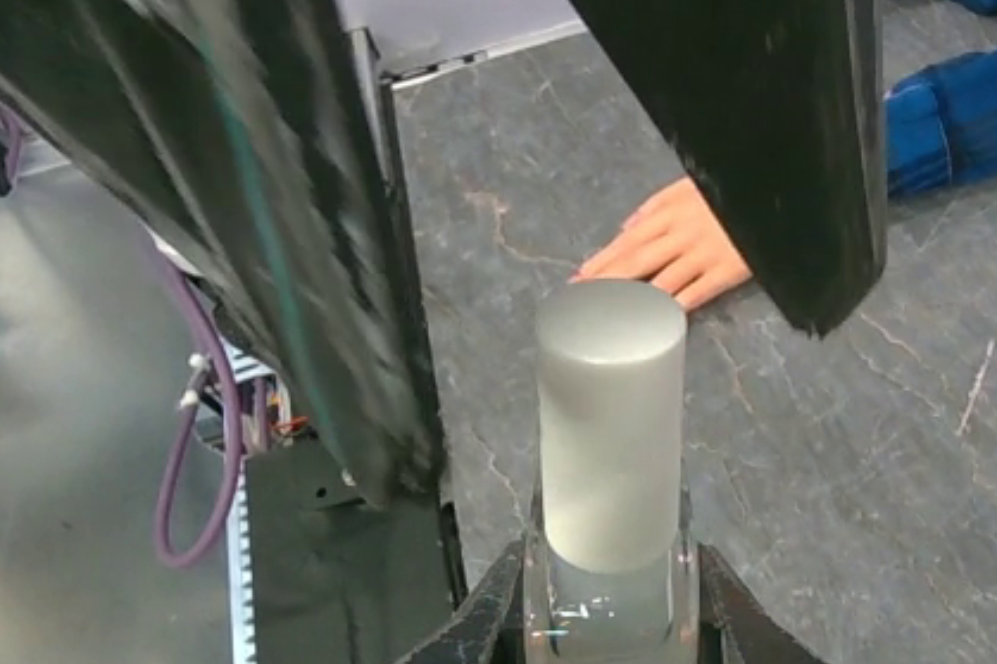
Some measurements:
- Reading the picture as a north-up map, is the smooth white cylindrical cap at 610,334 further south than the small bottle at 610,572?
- No
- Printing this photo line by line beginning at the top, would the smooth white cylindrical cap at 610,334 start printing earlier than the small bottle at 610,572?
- Yes
